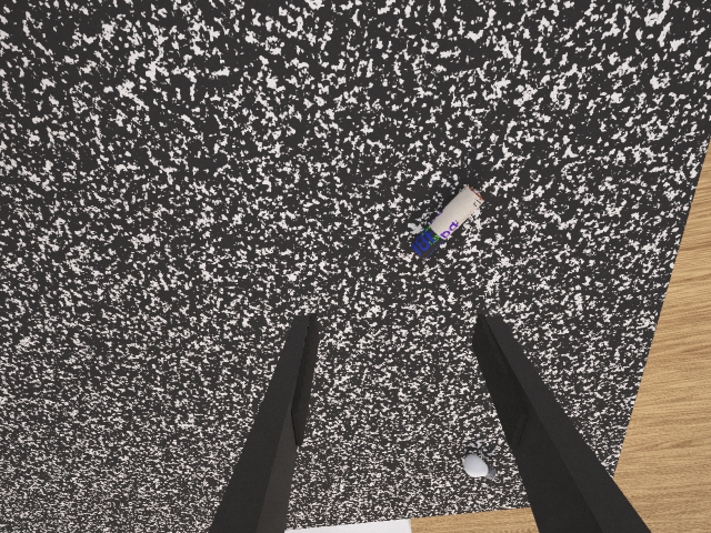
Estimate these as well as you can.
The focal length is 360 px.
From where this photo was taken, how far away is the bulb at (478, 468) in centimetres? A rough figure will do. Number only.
35

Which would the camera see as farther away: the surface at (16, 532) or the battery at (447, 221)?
surface at (16, 532)

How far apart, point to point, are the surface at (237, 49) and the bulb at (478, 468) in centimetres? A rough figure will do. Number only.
39

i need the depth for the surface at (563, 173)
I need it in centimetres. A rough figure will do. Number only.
21

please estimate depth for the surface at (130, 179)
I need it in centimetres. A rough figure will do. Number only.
22

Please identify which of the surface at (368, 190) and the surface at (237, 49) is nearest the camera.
surface at (237, 49)

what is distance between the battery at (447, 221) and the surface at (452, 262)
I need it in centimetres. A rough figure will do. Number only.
4

